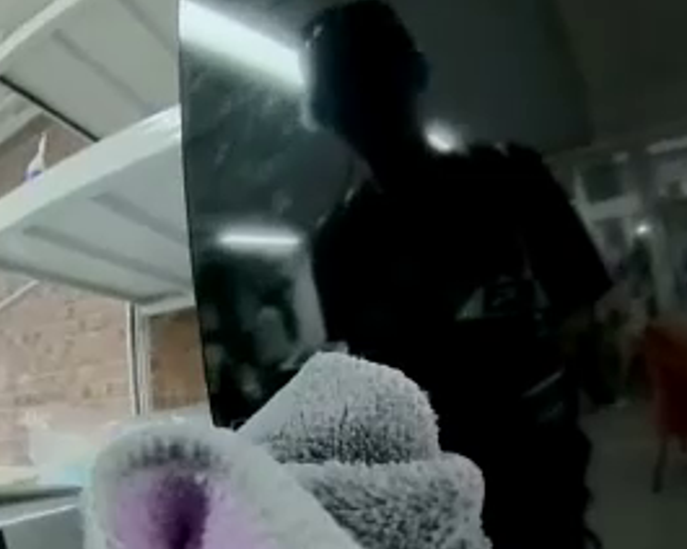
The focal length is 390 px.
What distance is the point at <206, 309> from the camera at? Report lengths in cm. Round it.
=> The camera is 25 cm from the point at <206, 309>.
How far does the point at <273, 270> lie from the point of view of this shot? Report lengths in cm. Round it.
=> Close to 23 cm.
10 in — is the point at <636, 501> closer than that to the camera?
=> Yes.
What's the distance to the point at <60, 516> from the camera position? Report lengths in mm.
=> It's roughly 132 mm from the lens.
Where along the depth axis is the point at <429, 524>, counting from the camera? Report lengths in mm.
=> The camera is 59 mm from the point at <429, 524>.
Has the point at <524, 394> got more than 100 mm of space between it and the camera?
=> Yes.
